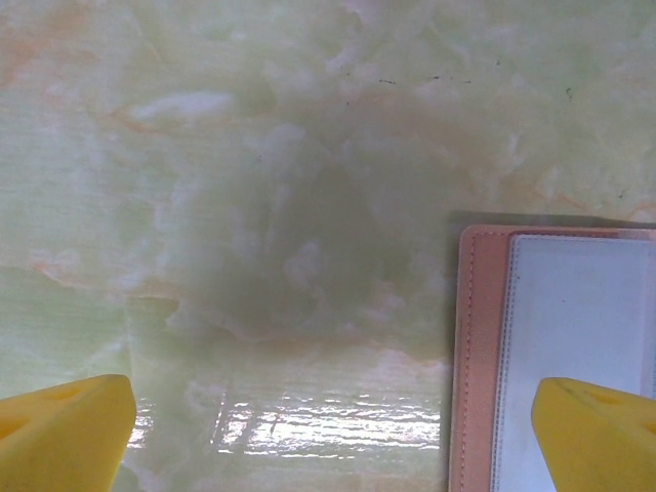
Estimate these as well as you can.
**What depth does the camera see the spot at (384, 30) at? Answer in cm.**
13.3

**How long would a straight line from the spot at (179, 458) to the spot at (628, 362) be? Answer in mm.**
162

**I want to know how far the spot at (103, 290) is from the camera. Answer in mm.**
124

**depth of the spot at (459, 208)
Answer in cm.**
14.0

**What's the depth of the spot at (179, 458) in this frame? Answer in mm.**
130

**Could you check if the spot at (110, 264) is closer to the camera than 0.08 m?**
No.

